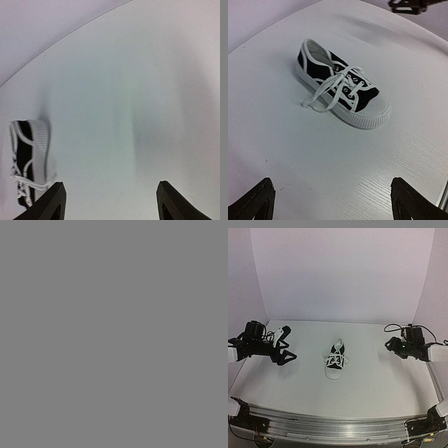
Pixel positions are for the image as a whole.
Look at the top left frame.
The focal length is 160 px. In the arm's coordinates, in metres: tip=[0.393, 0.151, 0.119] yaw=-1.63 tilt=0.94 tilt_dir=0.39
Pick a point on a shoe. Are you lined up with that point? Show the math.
Shoe: at (27, 158)
Where the gripper would land if lowered straight down: (159, 175)
Error right in the picture ~ -0.237 m
Error up in the picture ~ 0.024 m
Picture right, in the arm's axes = (cos(yaw), sin(yaw)) = (cos(-1.63), sin(-1.63)) = (-0.059, -0.998)
Picture up, in the arm's axes = (-sin(yaw), cos(yaw)) = (0.998, -0.059)
Move = error right * picture right + error up * picture up = -0.237 * (-0.059, -0.998) + 0.024 * (0.998, -0.059) = (0.038, 0.235) m
New position = tip + move = (0.393, 0.151) + (0.038, 0.235) = (0.431, 0.386) m
Length of the move = sqrt(0.038**2 + 0.235**2) = 0.238 m
Lined up (within 0.02 m)? 0.238 >= 0.02, so no
